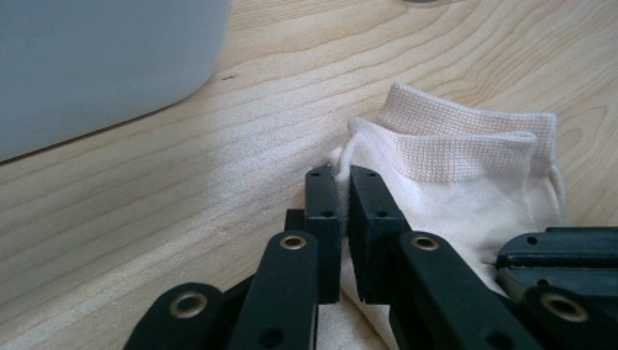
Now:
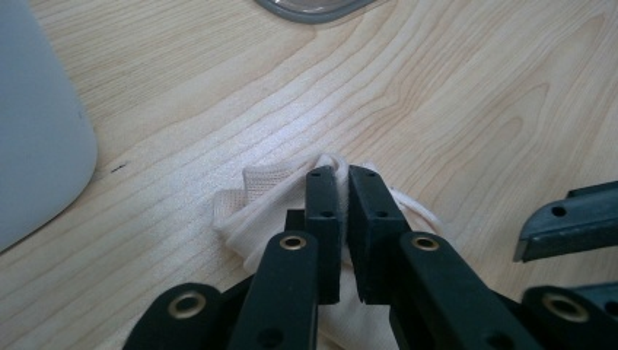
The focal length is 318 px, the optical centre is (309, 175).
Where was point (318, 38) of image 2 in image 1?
[409, 14]
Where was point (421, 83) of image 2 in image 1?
[496, 78]
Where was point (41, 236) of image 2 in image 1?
[158, 119]
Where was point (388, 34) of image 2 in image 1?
[470, 27]
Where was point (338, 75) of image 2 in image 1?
[425, 50]
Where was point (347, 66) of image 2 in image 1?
[433, 45]
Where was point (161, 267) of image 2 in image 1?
[261, 173]
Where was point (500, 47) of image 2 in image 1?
[567, 65]
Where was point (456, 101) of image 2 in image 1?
[525, 101]
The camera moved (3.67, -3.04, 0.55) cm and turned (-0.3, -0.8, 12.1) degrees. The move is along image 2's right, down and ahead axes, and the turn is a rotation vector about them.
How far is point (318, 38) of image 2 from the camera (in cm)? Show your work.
In image 1: (409, 14)
Lens distortion: small
Without the rotation = (409, 14) rotated by (0.3, 0.8, -12.1) degrees = (378, -7)
Parallax in x = 378 - 318 = 60 px
Pixels from centre = 378 - 309 = 69 px
Depth = (focal length * move right - pixels from centre * move ahead) / parallax = (318 * 3.67 - 69 * 0.55) / 60 = (1167.06 - 37.95) / 60 = 1129.11 / 60 = 18.8 cm
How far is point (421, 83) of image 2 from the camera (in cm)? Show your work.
In image 1: (496, 78)
Lens distortion: small
Without the rotation = (496, 78) rotated by (0.3, 0.8, -12.1) degrees = (477, 38)
Parallax in x = 477 - 421 = 56 px
Pixels from centre = 477 - 309 = 168 px
Depth = (focal length * move right - pixels from centre * move ahead) / parallax = (318 * 3.67 - 168 * 0.55) / 56 = (1167.06 - 92.4) / 56 = 1074.66 / 56 = 19.2 cm
